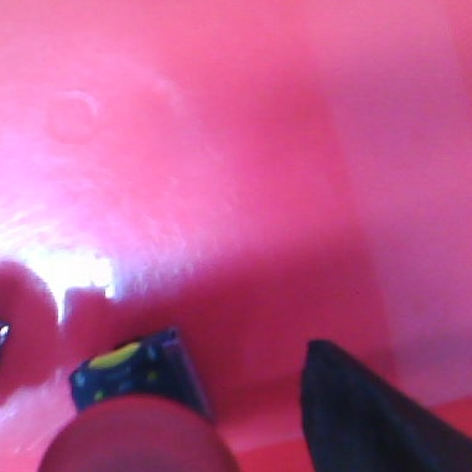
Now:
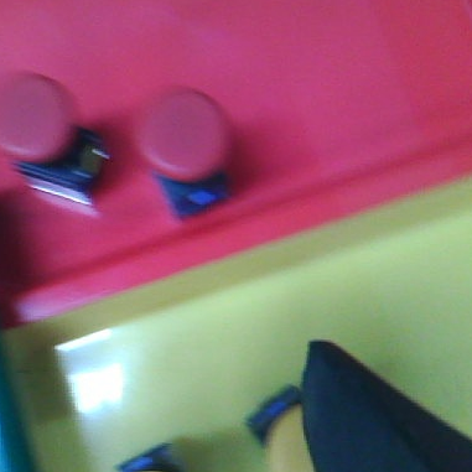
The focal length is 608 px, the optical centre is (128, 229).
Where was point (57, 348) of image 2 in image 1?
out of view
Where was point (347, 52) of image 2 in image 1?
[452, 165]
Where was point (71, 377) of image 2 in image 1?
out of view
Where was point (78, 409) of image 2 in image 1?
out of view
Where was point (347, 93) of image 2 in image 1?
[443, 244]
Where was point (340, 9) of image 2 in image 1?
[449, 76]
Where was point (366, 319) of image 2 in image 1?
out of view
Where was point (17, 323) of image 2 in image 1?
out of view
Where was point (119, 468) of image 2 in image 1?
out of view
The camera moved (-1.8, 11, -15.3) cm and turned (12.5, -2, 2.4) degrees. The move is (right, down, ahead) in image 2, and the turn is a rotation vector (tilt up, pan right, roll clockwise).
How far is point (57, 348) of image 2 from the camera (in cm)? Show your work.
In image 1: out of view, so can't triangulate
Depth ≈ 31.2 cm
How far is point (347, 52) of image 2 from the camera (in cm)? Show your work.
In image 1: (452, 165)
Lens distortion: small
Corrected for the turn = (452, 165) rotated by (-12.5, 2, -2.4) degrees = (479, 284)
Shift in y = 284 - 52 = 232 px
Pixels from centre = 284 - 229 = 55 px
Depth = (focal length * move down - pixels from centre * move ahead) / shift = (608 * 11 - 55 * (-15.3)) / 232 = (6688 - (-841.5)) / 232 = 7529.5 / 232 = 32.5 cm
